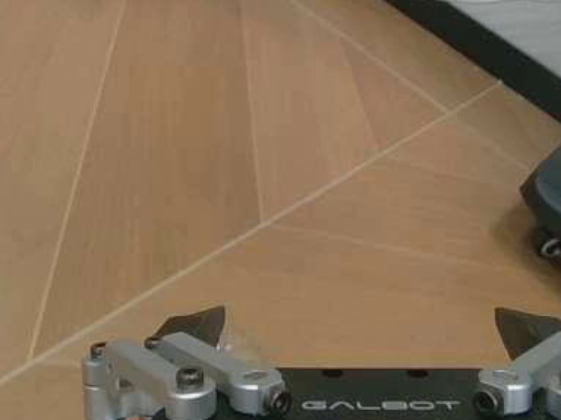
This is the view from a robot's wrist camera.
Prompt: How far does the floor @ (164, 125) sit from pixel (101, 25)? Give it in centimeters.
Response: 16.1 cm.

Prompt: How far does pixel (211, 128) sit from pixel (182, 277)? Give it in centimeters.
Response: 18.1 cm.

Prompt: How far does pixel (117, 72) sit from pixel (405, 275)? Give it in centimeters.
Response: 32.1 cm.

